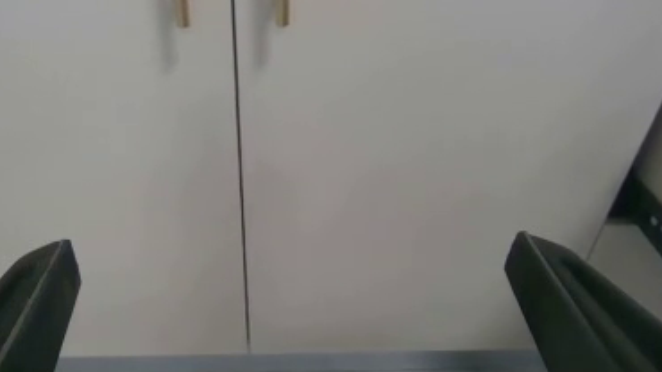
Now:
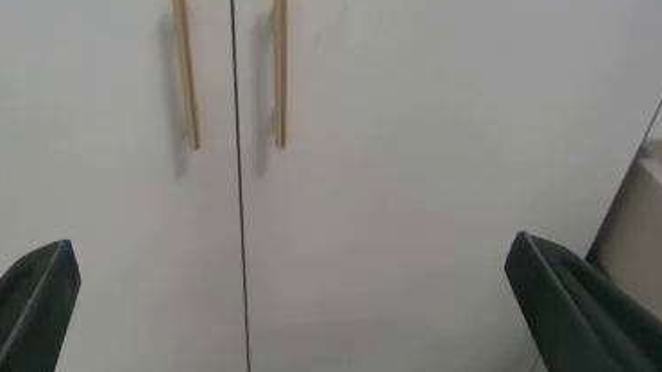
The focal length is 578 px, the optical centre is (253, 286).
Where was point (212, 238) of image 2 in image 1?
[204, 151]
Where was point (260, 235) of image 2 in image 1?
[258, 146]
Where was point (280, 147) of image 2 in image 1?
[281, 28]
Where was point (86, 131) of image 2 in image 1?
[58, 12]
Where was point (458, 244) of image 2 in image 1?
[482, 158]
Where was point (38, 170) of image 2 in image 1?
[4, 64]
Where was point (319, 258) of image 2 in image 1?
[325, 176]
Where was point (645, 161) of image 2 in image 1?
out of view
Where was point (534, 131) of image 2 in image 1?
[572, 13]
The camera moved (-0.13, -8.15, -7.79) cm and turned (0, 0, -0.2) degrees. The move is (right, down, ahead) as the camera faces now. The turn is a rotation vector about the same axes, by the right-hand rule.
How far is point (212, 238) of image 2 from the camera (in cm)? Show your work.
In image 1: (204, 151)
Lens distortion: small
Corrected for the turn = (204, 151) rotated by (0, 0, 0.2) degrees = (204, 151)
Parallax in y = 151 - 238 = -87 px
Pixels from centre = 151 - 286 = -135 px
Depth = (focal length * move down - pixels from centre * move ahead) / parallax = (578 * (-8.15) - (-135) * (-7.79)) / (-87) = (-4710.7 - 1051.65) / (-87) = -5762.35 / (-87) = 66.2 cm
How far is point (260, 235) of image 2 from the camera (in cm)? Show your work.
In image 1: (258, 146)
Lens distortion: small
Corrected for the turn = (258, 146) rotated by (0, 0, 0.2) degrees = (258, 146)
Parallax in y = 146 - 235 = -89 px
Pixels from centre = 146 - 286 = -140 px
Depth = (focal length * move down - pixels from centre * move ahead) / parallax = (578 * (-8.15) - (-140) * (-7.79)) / (-89) = (-4710.7 - 1090.6) / (-89) = -5801.3 / (-89) = 65.2 cm
